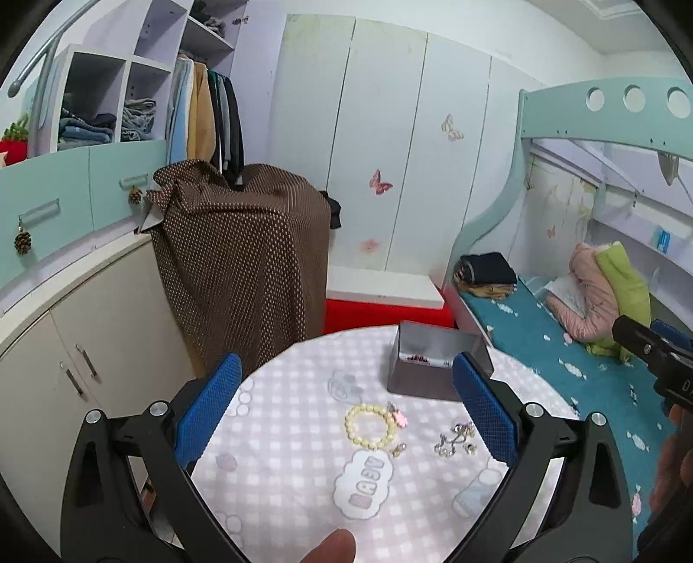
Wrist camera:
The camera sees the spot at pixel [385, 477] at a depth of 23.3 centimetres.
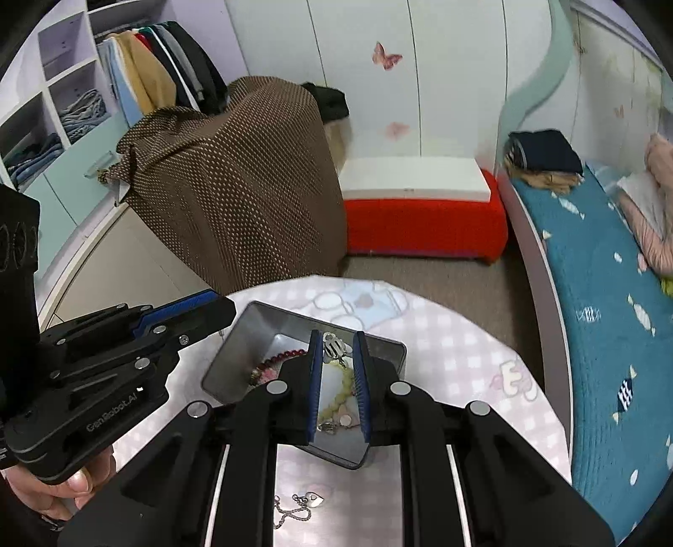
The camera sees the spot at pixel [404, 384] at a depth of 7.9 centimetres.
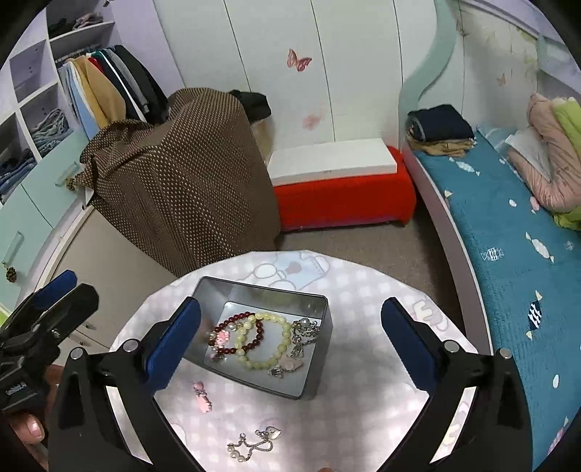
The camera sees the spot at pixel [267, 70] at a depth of 89.0 centimetres.
